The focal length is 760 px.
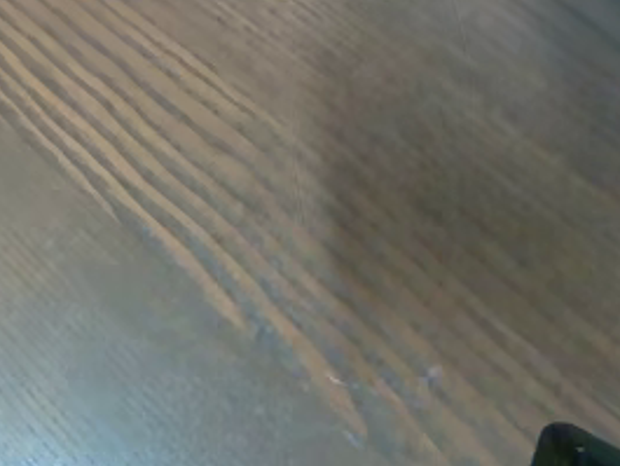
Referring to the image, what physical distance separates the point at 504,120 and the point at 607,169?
45 millimetres

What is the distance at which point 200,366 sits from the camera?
1.031 feet

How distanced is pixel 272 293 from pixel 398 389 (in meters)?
0.062

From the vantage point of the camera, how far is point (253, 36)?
34.8 centimetres

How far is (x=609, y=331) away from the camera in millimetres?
330

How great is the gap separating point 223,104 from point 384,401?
0.143 m

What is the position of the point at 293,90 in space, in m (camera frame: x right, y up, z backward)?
(-0.008, 0.064, -0.343)

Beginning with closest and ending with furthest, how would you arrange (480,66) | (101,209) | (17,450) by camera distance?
(17,450) < (101,209) < (480,66)

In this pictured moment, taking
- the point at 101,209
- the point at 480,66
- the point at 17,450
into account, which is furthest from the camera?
the point at 480,66

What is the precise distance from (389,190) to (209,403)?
0.384 feet

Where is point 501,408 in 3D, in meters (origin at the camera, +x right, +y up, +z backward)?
(0.072, -0.068, -0.320)

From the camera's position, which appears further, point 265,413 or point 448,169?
point 448,169

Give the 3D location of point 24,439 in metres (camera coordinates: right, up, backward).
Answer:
(-0.118, -0.086, -0.302)

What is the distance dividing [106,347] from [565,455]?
0.816 ft

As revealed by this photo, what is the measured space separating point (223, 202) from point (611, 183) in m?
0.160

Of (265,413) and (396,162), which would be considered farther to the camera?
(396,162)

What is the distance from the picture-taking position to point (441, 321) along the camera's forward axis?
12.82 inches

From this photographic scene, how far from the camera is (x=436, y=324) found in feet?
1.067

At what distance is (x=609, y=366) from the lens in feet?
1.072

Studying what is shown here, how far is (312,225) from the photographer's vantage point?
330 millimetres

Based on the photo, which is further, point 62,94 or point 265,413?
point 62,94

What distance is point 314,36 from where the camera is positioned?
0.349 metres

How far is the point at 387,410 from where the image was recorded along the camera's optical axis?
0.316 metres
